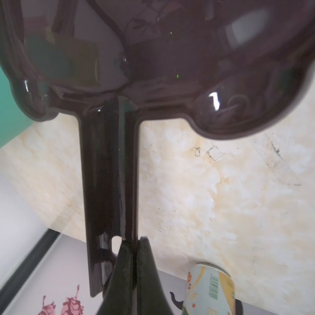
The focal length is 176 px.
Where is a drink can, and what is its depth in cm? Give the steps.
Position in the image: (210, 287)
Endpoints: (187, 288), (234, 288)
Apparent span = 234 - 187 = 47 px
Actual span ~ 6.4 cm
Depth = focal length * actual span / apparent span = 176 * 6.4 / 47 = 24.0 cm
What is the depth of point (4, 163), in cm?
39.3
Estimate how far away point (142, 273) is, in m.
0.069
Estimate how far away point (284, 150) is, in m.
0.136
